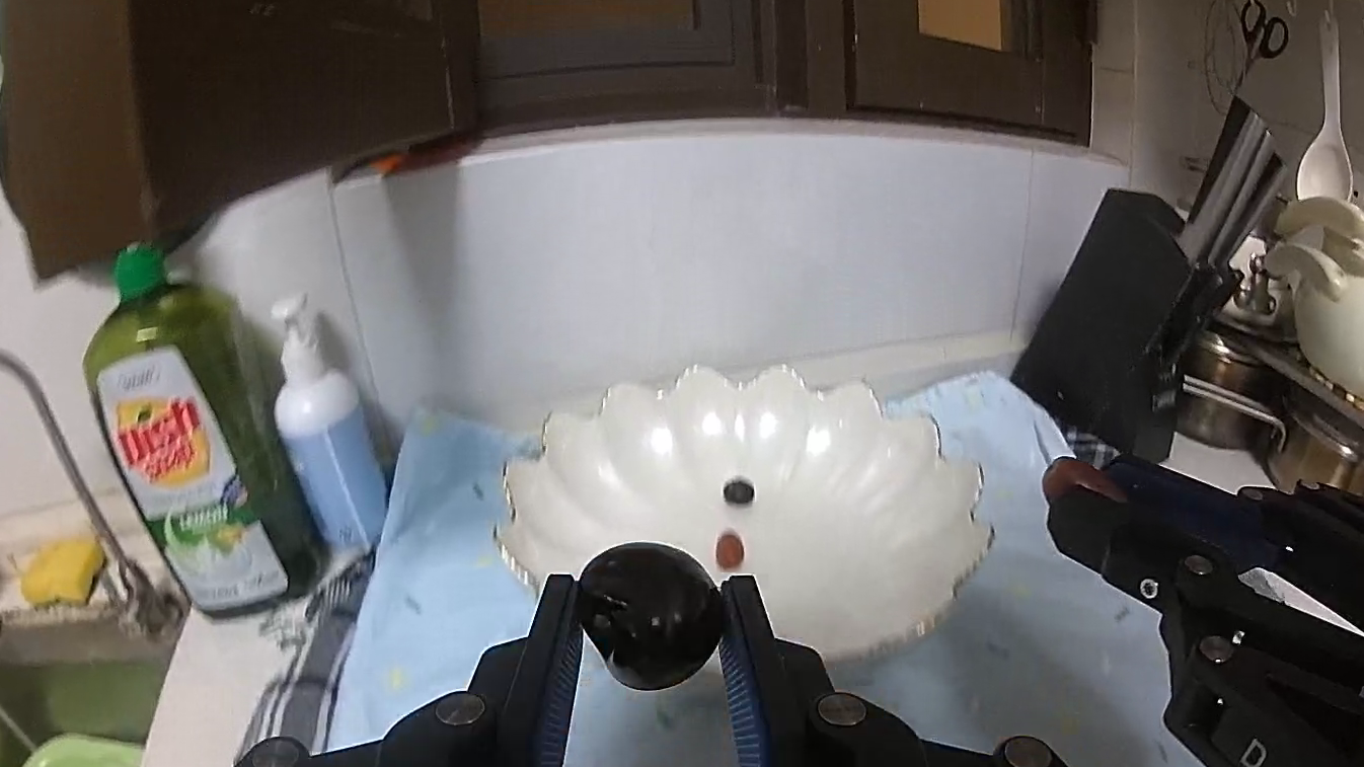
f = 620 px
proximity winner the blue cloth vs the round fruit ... the round fruit
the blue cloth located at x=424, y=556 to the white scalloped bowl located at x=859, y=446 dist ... 31.4 cm
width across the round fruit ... 2.6 cm
